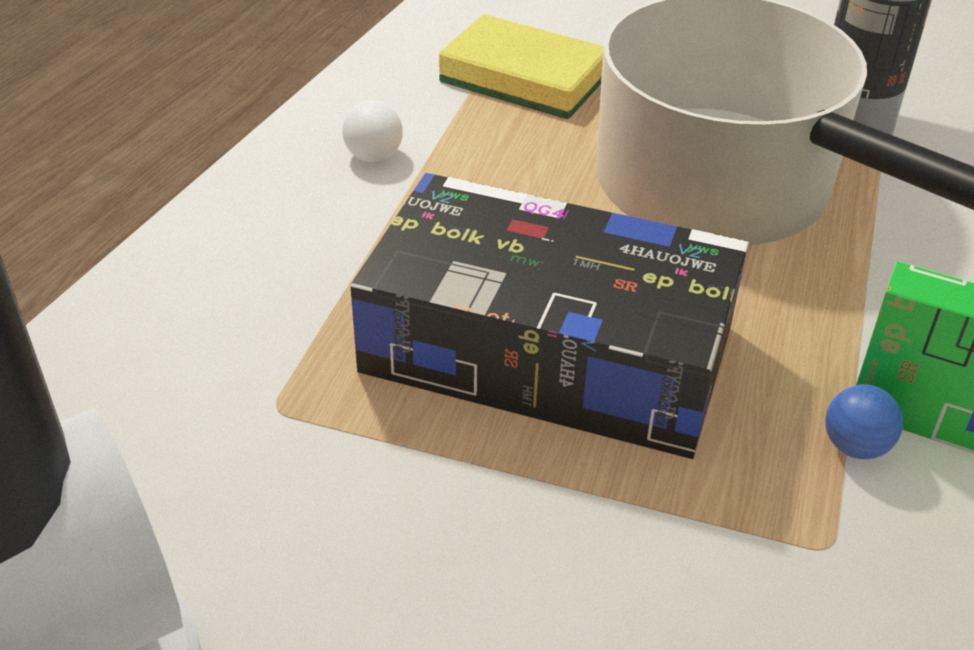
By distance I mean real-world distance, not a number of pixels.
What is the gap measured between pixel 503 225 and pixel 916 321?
0.229 meters

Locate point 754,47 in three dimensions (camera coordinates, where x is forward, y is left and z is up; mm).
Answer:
(853, -193, 200)

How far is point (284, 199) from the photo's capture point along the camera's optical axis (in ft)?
2.647

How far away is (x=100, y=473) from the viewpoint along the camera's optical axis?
43.5 cm

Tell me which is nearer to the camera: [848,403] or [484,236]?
[848,403]

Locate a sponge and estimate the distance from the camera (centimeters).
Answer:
(523, 65), 89.2 centimeters

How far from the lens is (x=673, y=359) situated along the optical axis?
59.7 cm

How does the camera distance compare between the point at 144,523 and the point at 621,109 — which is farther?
the point at 621,109

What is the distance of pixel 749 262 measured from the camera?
0.764m

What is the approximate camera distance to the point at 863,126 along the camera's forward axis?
702mm

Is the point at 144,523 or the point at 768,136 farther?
the point at 768,136

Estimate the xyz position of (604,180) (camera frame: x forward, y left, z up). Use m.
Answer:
(0.813, -0.081, 0.100)

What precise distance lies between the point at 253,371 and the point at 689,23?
1.325 ft

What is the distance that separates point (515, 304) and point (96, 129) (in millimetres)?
2016

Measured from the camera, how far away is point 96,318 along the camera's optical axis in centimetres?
71.4

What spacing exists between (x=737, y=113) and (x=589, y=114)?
11.1cm

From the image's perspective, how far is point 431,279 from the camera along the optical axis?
0.641 m

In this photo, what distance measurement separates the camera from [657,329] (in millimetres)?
614
